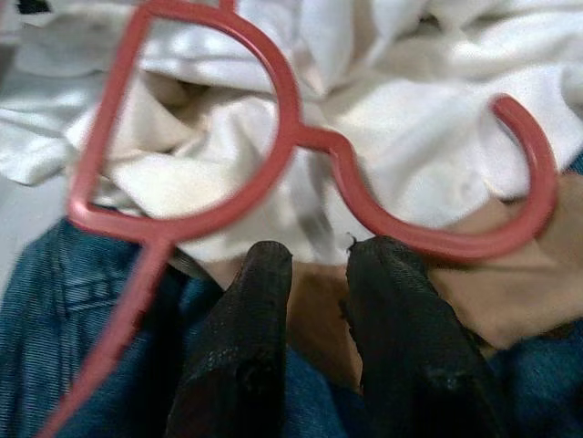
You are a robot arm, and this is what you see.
Operator: Let me know whether the spot at column 396, row 155 is farther from the camera than 10 centimeters. Answer yes or no.
Robot: yes
Operator: Locate a tan cloth and estimate the distance from the camera (cm).
Robot: column 473, row 291, 11 centimeters
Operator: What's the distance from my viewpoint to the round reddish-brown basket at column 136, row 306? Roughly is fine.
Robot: No round reddish-brown basket in view, so I can't say.
